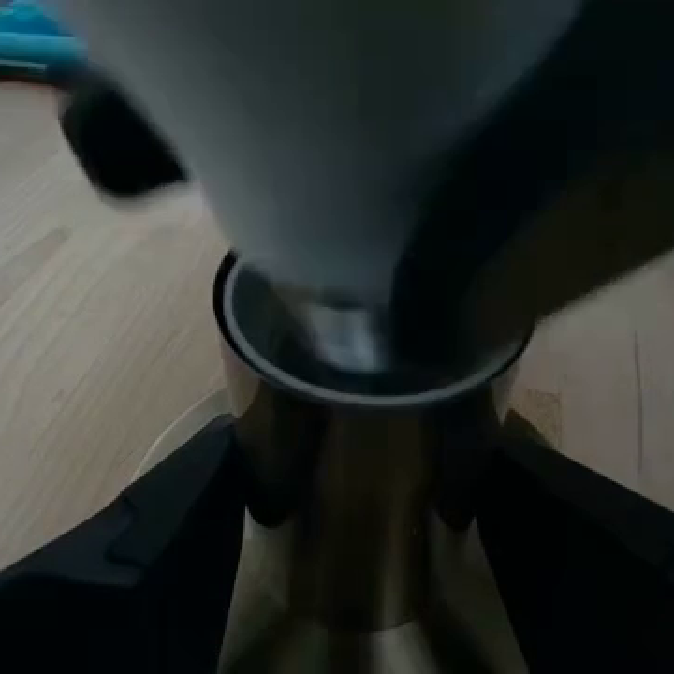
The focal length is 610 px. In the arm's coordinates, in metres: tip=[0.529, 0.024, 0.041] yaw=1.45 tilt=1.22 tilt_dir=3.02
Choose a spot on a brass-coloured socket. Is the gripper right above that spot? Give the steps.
Brass-coloured socket: pixel (358, 489)
Where the gripper would land: (348, 558)
Error right in the picture: about -0.002 m
Error up in the picture: about -0.022 m, ignoring height (the point only appears above the landing spot because of the viewpoint)
Picture right, in the arm's axes = (cos(yaw), sin(yaw)) = (cos(1.45), sin(1.45)) = (0.121, 0.993)
Picture up, in the arm's axes = (-sin(yaw), cos(yaw)) = (-0.993, 0.121)
Move = error right * picture right + error up * picture up = -0.002 * (0.121, 0.993) + (-0.022) * (-0.993, 0.121) = (0.022, -0.005) m
Target = tip + move = (0.529, 0.024) + (0.022, -0.005) = (0.551, 0.019) m
Length of the move = sqrt(0.022^2 + (-0.005)^2) = 0.023 m
Lined up (within 0.02 m)? 0.023 >= 0.02, so no
